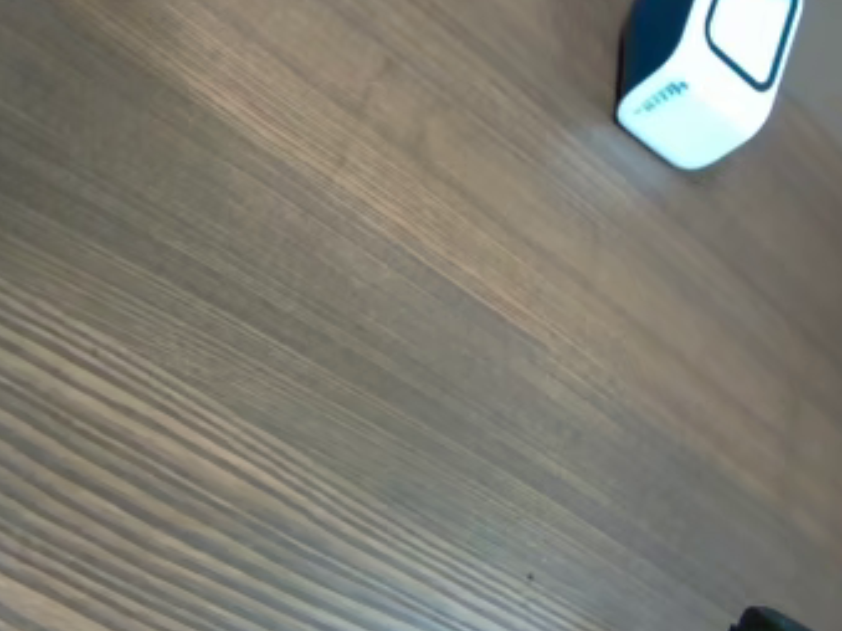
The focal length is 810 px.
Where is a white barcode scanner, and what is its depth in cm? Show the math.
Pixel: (714, 18)
Edges: (630, 20), (784, 69)
Span in pixels = sqrt((784 - 630)^2 + (69 - 20)^2) = 162 px
Physical span ≈ 10.1 cm
Depth = focal length * physical span / span in pixels = 810 * 10.1 / 162 = 50.5 cm
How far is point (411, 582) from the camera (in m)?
0.347
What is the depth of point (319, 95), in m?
0.391
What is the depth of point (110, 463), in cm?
29.1
